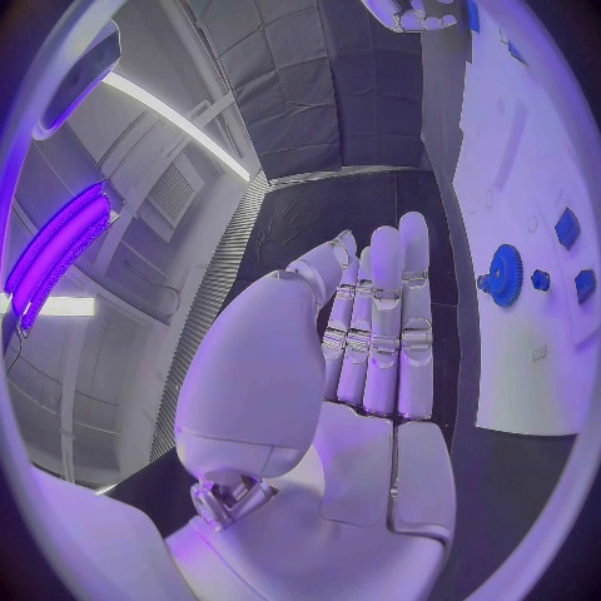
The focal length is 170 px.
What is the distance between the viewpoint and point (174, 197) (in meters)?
1.346

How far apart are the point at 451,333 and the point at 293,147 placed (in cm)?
133.8

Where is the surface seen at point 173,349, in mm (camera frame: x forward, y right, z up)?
(1203, -1130, -338)

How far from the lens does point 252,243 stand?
3.851ft

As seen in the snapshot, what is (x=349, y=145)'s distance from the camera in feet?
3.145

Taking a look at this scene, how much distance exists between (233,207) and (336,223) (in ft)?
3.645

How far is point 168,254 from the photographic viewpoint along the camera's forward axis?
1.415 m

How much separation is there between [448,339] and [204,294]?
1574 mm

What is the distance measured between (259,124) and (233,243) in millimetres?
764

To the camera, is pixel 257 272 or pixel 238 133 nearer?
pixel 257 272

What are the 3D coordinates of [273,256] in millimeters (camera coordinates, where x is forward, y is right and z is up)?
(1042, -187, 228)

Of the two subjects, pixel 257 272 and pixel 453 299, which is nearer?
pixel 453 299

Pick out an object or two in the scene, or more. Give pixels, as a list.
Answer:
- toothed wheel (505,274)

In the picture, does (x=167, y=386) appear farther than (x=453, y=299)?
Yes

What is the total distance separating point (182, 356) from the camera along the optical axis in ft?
3.730

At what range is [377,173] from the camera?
98.7 cm

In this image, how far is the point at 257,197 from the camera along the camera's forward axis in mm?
1396

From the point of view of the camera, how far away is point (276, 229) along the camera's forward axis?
3.681 ft
